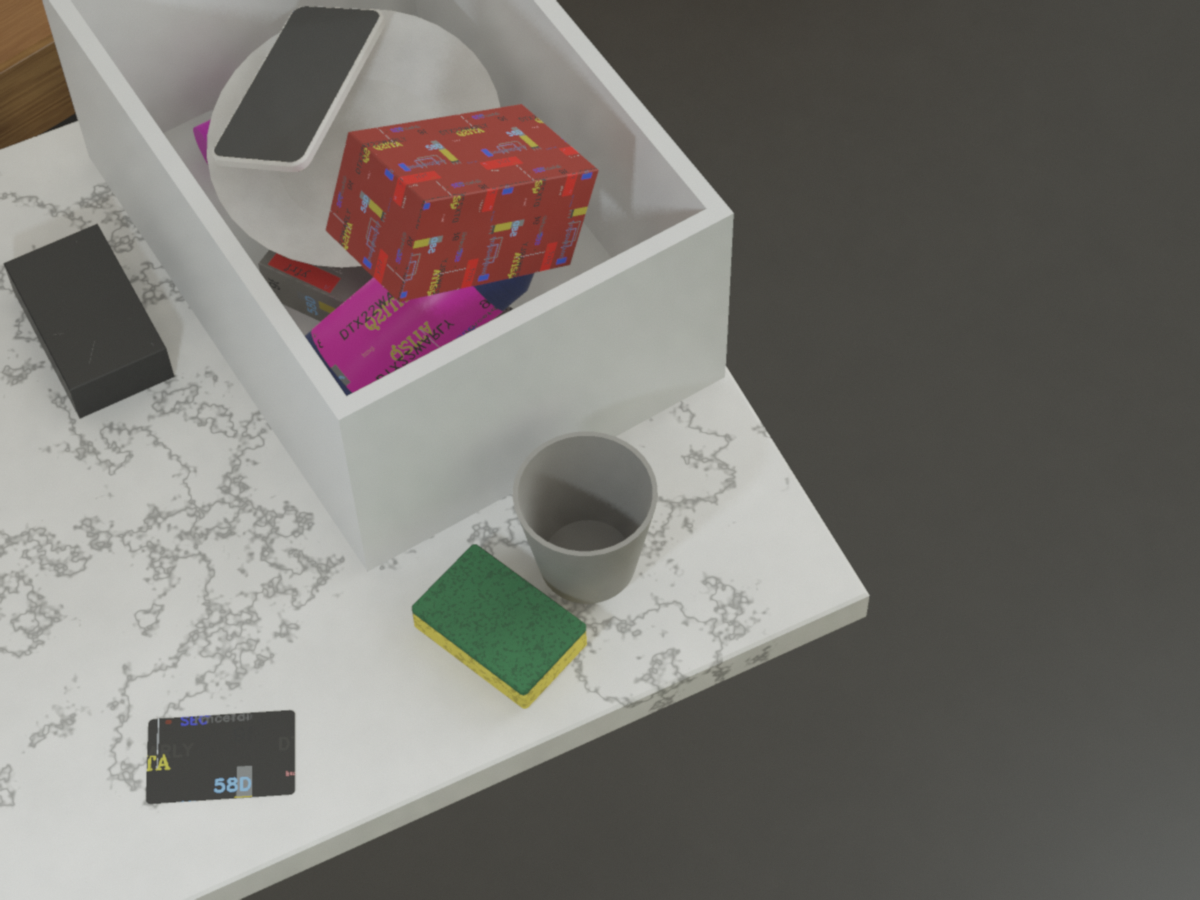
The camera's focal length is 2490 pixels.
Query: Checking: how far is the box seen at <89, 320> from my camera right now? No need to be exact. Answer in a sentence.
Result: The photo places the box seen at <89, 320> at a depth of 157 cm.
Query: closer one? pixel <742, 159> / the card seen at <221, 757>
Answer in a sentence.
Result: Of pixel <742, 159> and the card seen at <221, 757>, the camera is closer to the card seen at <221, 757>.
Query: What is the true 3D distance from pixel <742, 159> to the box seen at <89, 320>? No need to be exact. Answer in a sentence.
Result: The actual distance between pixel <742, 159> and the box seen at <89, 320> is close to 133 cm.
Query: What distance is pixel <1178, 530> from the camera at? No need to be exact. Answer in a sentence.
Result: Relative to the camera, pixel <1178, 530> sits at a depth of 252 cm.
